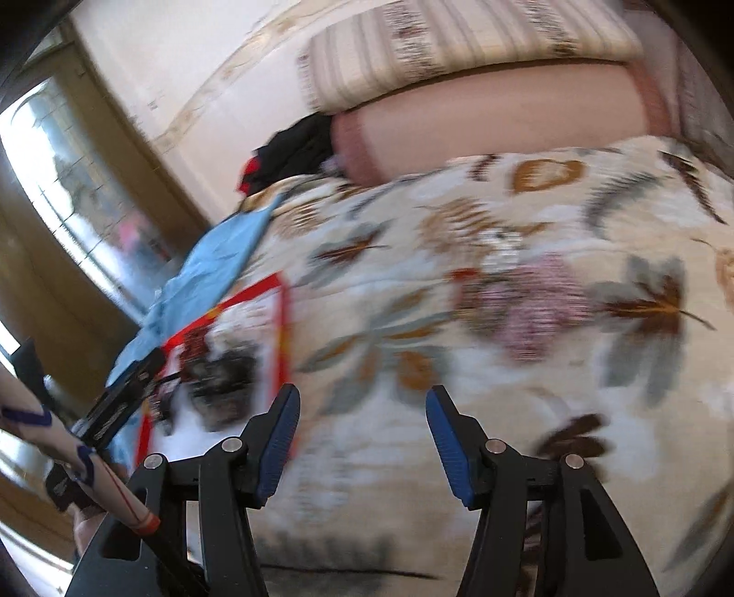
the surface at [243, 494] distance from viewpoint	0.060 metres
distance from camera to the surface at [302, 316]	0.342 metres
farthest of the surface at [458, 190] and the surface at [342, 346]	the surface at [458, 190]
